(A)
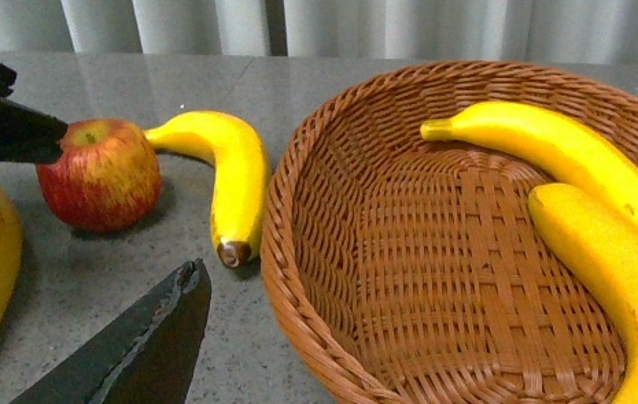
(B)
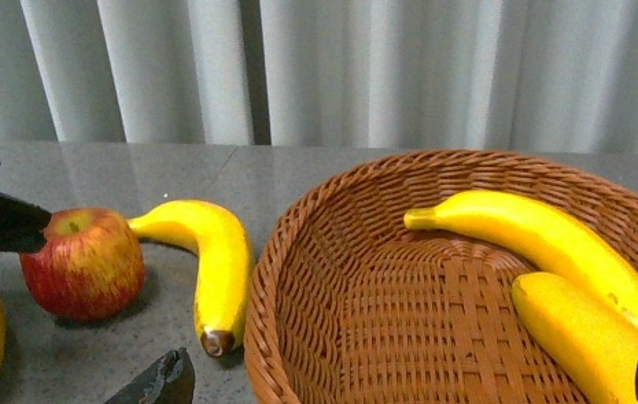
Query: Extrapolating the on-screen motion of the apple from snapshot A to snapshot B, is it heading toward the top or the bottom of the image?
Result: the bottom
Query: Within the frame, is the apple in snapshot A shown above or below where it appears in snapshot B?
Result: above
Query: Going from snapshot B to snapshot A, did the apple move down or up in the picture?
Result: up
